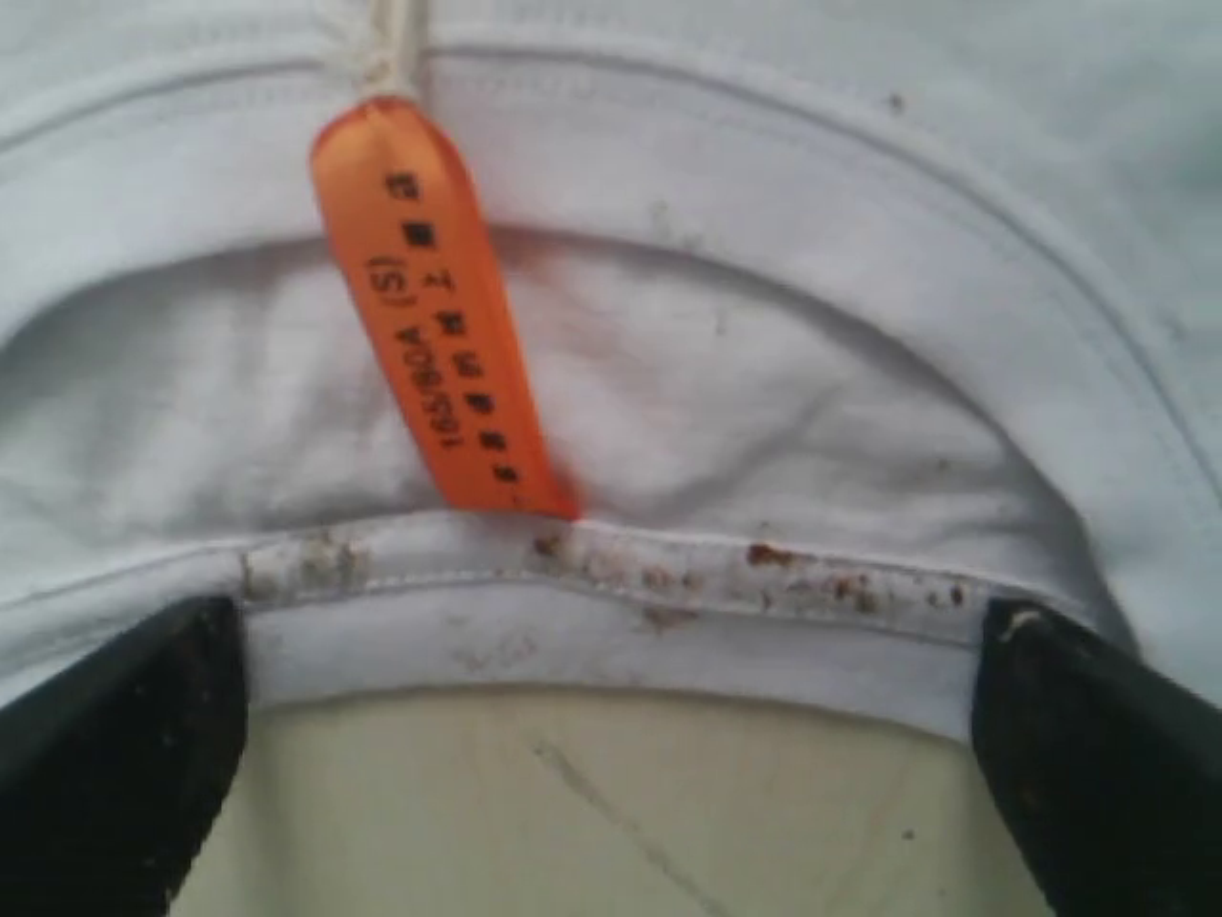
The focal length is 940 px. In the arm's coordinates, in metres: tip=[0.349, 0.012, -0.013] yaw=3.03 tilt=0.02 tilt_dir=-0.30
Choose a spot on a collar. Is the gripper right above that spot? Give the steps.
Collar: at (631, 593)
Where the gripper would land: (620, 662)
Offset right in the image ≈ 0.001 m
Offset up in the image ≈ 0.011 m
Image right, in the arm's axes = (cos(yaw), sin(yaw)) = (cos(3.03), sin(3.03)) = (-0.994, 0.111)
Image up, in the arm's axes = (-sin(yaw), cos(yaw)) = (-0.111, -0.994)
Move = offset right · image right + offset up · image up = 0.001 · (-0.994, 0.111) + 0.011 · (-0.111, -0.994) = (-0.002, -0.011) m
New position = tip + move = (0.349, 0.012) + (-0.002, -0.011) = (0.347, 0.001) m
Length of the move = √((-0.002)² + (-0.011)²) = 0.011 m
Lined up (within 0.02 m)? 0.011 < 0.02, so yes
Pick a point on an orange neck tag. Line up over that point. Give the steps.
Orange neck tag: at (430, 304)
Where the gripper would land: (620, 662)
Offset right in the image ≈ -0.020 m
Offset up in the image ≈ 0.049 m
Image right, in the arm's axes = (cos(yaw), sin(yaw)) = (cos(3.03), sin(3.03)) = (-0.994, 0.111)
Image up, in the arm's axes = (-sin(yaw), cos(yaw)) = (-0.111, -0.994)
Move = offset right · image right + offset up · image up = -0.020 · (-0.994, 0.111) + 0.049 · (-0.111, -0.994) = (0.014, -0.051) m
New position = tip + move = (0.349, 0.012) + (0.014, -0.051) = (0.363, -0.039) m
Length of the move = √(0.014² + (-0.051)²) = 0.053 m
Lined up before moving (within 0.02 m)? 0.053 ≥ 0.02, so no
